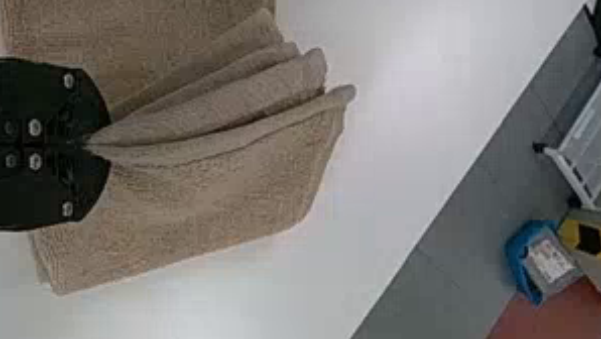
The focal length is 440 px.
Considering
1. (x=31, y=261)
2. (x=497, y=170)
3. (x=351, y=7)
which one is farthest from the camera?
(x=497, y=170)

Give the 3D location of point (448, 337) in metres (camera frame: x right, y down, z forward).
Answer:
(0.588, 0.673, 1.862)

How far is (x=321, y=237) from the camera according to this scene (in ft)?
1.299

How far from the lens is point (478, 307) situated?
1.919 meters

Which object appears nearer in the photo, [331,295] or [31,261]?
[31,261]

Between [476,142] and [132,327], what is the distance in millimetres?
368

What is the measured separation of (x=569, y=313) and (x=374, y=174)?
7.711 feet

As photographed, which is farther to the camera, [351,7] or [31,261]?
[351,7]

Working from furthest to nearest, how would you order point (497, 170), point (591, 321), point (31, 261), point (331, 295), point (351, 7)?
point (591, 321), point (497, 170), point (331, 295), point (351, 7), point (31, 261)

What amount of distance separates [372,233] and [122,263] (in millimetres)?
230

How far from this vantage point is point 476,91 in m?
0.453

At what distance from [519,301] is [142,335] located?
208.1 cm

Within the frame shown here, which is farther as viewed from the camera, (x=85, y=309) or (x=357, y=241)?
(x=357, y=241)

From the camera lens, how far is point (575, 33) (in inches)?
74.09

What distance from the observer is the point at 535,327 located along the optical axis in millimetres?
2166

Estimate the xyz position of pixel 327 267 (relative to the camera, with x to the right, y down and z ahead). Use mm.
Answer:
(23, 88, 406)

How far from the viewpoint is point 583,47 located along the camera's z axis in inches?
75.73

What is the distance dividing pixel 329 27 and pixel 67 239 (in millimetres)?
252

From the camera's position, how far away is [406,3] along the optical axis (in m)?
0.390

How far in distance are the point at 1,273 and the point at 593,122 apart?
84.55 inches

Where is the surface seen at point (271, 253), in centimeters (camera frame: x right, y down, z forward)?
(-2.6, 7.0, 37.4)

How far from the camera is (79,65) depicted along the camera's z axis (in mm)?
261

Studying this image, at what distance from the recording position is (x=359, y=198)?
1.340 feet
